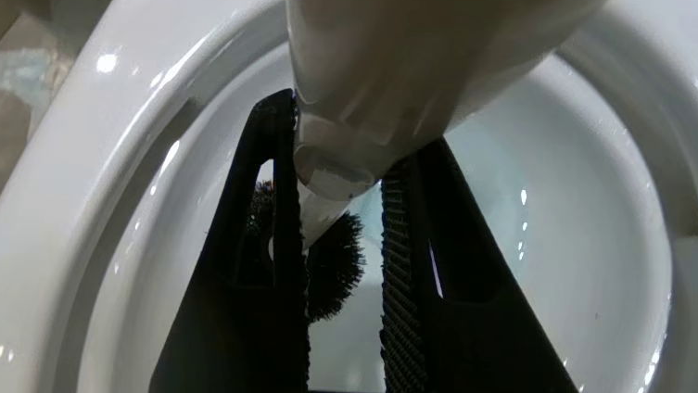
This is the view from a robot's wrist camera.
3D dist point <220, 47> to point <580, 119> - 0.205 metres
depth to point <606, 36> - 0.296 metres
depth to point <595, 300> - 0.368 metres
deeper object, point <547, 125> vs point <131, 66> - point <547, 125>
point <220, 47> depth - 0.275 metres
